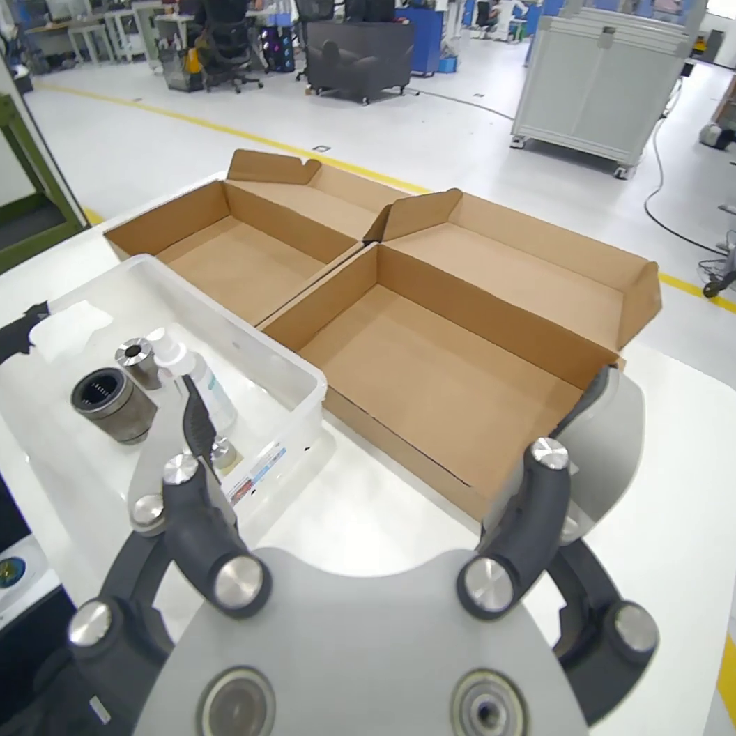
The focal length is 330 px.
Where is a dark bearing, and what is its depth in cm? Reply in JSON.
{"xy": [113, 406], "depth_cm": 29.9}
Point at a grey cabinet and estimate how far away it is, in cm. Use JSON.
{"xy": [600, 76], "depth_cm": 188.0}
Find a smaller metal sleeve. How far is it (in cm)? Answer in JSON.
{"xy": [136, 358], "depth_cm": 34.9}
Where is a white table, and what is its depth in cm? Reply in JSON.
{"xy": [677, 431], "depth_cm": 35.5}
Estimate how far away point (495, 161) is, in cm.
231.9
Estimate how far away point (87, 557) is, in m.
0.28
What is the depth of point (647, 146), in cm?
263.5
